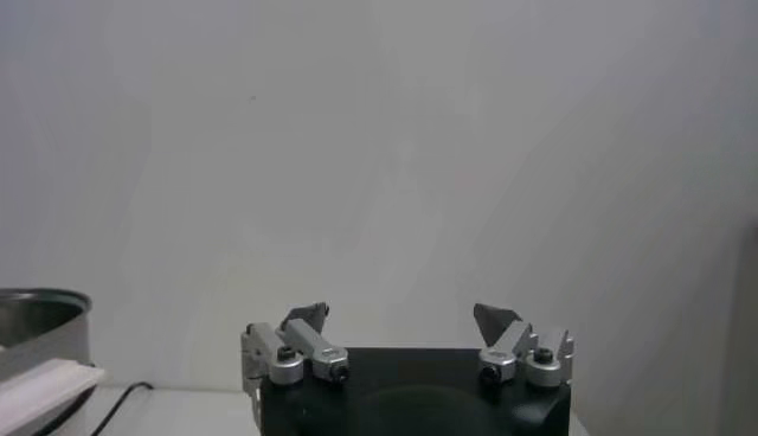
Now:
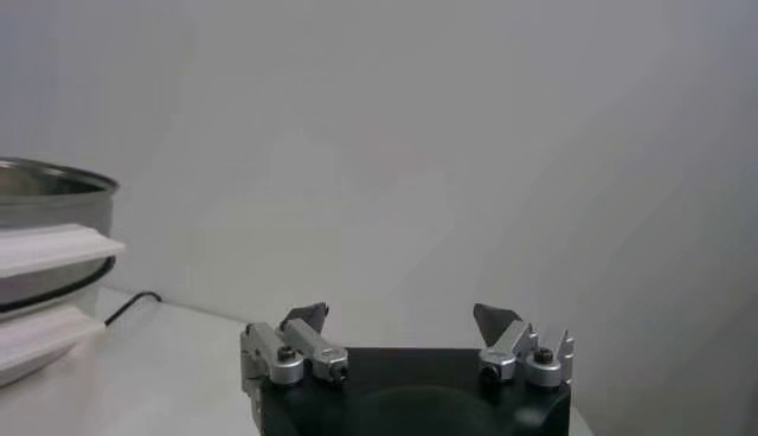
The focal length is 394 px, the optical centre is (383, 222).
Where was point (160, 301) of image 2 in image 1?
[152, 389]
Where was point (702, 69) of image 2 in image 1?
[620, 84]
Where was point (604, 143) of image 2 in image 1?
[548, 164]
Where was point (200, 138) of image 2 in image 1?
[167, 221]
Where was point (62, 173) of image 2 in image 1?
[32, 296]
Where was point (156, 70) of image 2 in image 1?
[113, 164]
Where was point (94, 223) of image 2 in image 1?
[73, 351]
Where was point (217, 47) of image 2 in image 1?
[169, 133]
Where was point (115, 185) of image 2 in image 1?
[87, 301]
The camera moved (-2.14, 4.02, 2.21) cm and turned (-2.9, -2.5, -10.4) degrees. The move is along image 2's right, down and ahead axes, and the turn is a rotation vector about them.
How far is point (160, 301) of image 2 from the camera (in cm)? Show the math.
Same point in image 1: (152, 389)
Lens distortion: small
Without the rotation = (152, 389) rotated by (2.9, 2.5, 10.4) degrees = (155, 322)
Parallax in y = 322 − 301 = 21 px
Pixels from centre = 322 − 222 = 100 px
Depth = (focal length × move down − pixels from centre × move ahead) / parallax = (394 × 4.02 − 100 × 2.21) / 21 = (1583.88 − 221) / 21 = 1362.88 / 21 = 64.9 cm
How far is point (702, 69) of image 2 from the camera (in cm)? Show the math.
Same point in image 1: (620, 84)
Lens distortion: small
Without the rotation = (620, 84) rotated by (2.9, 2.5, 10.4) degrees = (672, 106)
Parallax in y = 106 − 69 = 37 px
Pixels from centre = 106 − 222 = -116 px
Depth = (focal length × move down − pixels from centre × move ahead) / parallax = (394 × 4.02 − (-116) × 2.21) / 37 = (1583.88 − (-256.36)) / 37 = 1840.24 / 37 = 49.7 cm
